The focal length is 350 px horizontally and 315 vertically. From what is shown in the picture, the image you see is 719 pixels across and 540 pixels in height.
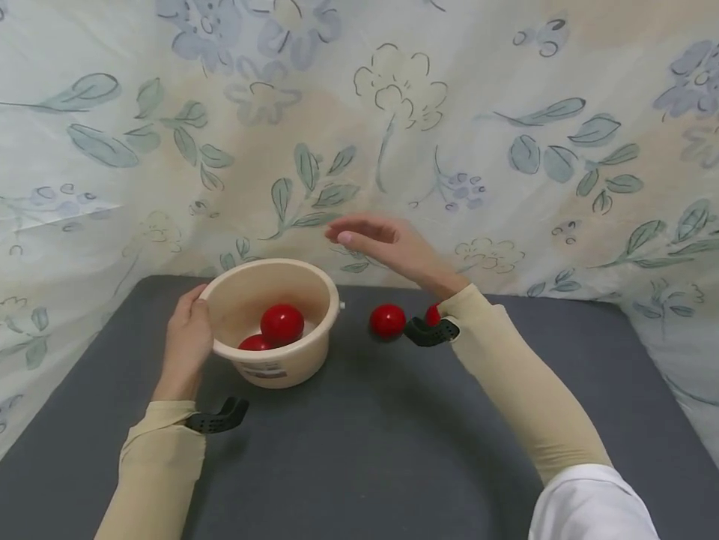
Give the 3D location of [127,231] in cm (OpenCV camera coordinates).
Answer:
(-35.0, -6.6, 56.8)

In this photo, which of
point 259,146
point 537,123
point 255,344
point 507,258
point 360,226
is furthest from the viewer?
point 507,258

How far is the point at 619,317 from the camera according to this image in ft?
2.28

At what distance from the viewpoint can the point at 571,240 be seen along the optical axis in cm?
60.1

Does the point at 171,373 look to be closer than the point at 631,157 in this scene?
Yes

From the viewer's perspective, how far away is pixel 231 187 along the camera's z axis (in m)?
0.59

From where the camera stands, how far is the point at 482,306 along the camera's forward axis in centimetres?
36.6

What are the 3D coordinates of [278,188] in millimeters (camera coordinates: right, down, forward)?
(-126, -142, 564)

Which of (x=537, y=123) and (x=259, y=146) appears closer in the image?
(x=537, y=123)

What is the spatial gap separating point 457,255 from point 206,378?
0.49 m

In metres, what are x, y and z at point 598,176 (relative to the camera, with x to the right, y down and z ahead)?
(0.357, -0.155, 0.497)

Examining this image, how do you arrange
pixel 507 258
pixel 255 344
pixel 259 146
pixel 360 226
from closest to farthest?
pixel 360 226
pixel 259 146
pixel 255 344
pixel 507 258

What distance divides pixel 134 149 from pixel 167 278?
0.37 m

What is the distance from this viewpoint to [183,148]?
1.720 ft

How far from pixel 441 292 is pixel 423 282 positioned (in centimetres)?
2.5

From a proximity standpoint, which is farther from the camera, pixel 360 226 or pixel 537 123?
pixel 537 123

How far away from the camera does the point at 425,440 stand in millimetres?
509

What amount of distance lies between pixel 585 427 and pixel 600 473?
5.0 centimetres

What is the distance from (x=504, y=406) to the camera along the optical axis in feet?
1.18

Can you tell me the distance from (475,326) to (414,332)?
6.9 cm

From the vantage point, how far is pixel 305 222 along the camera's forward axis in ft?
1.94

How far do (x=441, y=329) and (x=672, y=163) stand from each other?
17.56 inches

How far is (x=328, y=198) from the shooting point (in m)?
0.55
